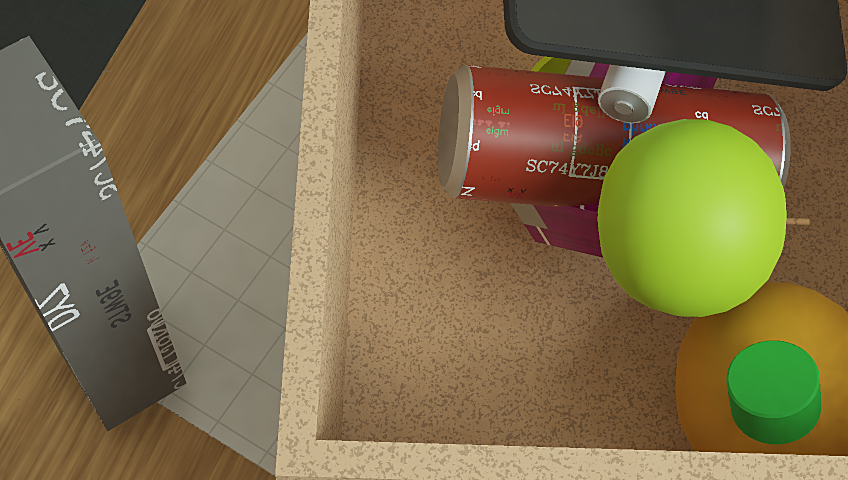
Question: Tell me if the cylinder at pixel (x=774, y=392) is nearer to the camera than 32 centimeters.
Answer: no

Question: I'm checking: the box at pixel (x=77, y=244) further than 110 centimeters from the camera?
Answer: no

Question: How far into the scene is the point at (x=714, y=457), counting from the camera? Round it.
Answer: about 40 centimeters

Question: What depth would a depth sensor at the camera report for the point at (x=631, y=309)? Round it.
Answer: about 61 centimeters

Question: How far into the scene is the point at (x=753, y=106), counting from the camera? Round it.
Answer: about 55 centimeters

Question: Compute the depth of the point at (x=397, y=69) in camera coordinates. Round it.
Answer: about 66 centimeters

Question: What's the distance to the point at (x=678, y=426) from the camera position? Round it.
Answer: about 58 centimeters

